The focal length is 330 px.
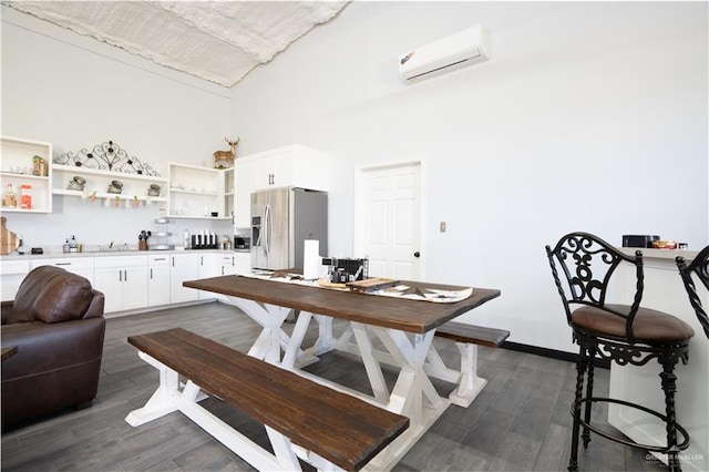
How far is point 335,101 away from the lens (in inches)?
185

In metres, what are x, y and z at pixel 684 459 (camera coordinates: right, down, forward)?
(1.49, 1.01, 1.50)

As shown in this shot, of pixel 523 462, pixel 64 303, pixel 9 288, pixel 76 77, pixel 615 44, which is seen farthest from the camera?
pixel 76 77

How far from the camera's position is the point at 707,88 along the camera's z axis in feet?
7.95

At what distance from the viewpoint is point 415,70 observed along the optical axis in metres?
3.66

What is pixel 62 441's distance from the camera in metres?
1.80

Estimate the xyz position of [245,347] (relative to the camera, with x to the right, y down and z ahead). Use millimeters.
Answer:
(-1079, 1101, 3297)

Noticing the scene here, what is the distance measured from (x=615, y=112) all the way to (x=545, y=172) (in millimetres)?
665

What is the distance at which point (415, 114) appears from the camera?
3.89 meters

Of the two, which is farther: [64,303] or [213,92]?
[213,92]

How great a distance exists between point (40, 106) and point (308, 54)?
368cm

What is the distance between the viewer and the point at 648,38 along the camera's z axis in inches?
103

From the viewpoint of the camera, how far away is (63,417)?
2.03 m

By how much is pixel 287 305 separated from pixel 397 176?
279cm

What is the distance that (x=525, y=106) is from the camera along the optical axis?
3.17 meters

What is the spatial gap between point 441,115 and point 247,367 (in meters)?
3.21

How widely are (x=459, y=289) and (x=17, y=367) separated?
8.42 ft

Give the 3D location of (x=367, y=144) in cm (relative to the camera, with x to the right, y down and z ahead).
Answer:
(17, -119, 435)

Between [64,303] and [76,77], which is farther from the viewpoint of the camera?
[76,77]

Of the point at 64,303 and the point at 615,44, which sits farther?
the point at 615,44

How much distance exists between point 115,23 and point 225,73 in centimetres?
170

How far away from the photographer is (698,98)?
8.05 ft

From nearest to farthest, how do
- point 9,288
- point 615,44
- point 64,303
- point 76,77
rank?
point 64,303 < point 615,44 < point 9,288 < point 76,77
